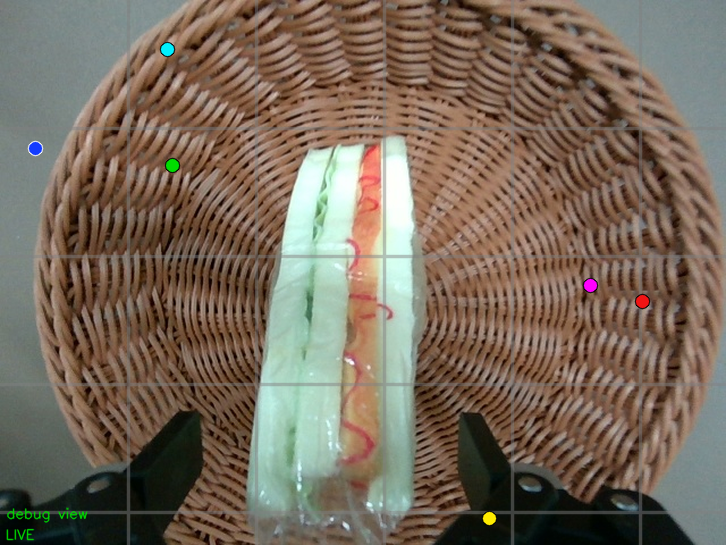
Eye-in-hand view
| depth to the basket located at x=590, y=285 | 0.220 metres. |
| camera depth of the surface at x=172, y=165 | 0.209 metres. |
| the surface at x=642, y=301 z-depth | 0.199 metres. |
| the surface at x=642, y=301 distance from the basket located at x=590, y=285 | 0.026 metres. |
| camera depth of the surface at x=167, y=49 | 0.170 metres. |
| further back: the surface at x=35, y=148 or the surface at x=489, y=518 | The surface at x=35, y=148. |
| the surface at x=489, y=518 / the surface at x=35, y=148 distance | 0.275 metres. |
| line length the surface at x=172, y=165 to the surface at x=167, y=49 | 0.054 metres. |
